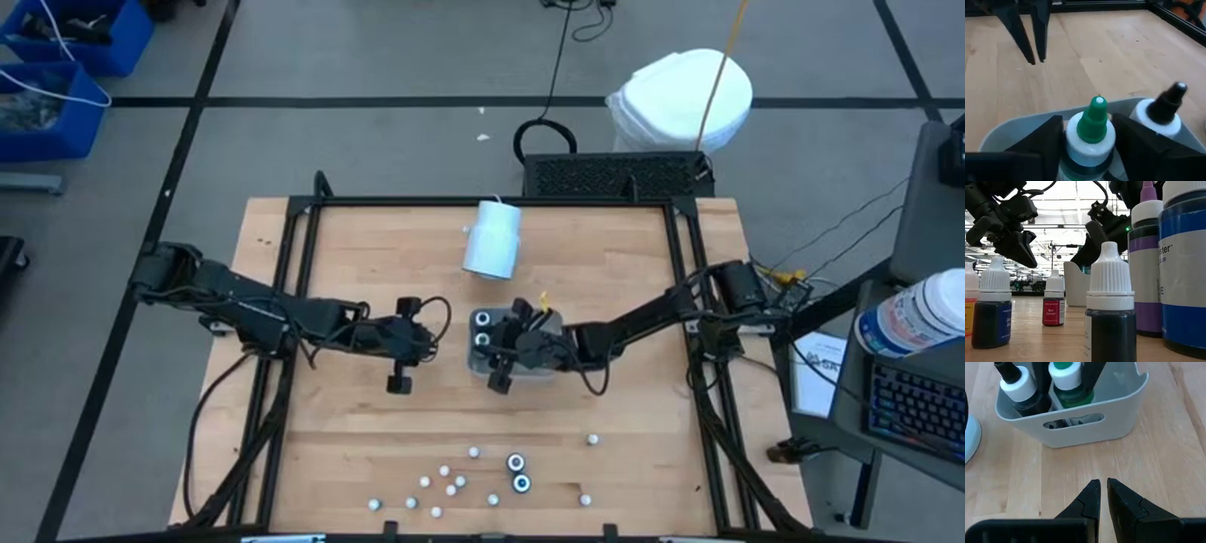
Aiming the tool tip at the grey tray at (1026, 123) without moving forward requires 0.043 metres to the left and 0.006 metres down.
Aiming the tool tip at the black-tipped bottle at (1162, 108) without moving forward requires 0.039 metres to the right and 0.015 metres up.
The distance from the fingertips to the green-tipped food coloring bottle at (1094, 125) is 0.034 metres.
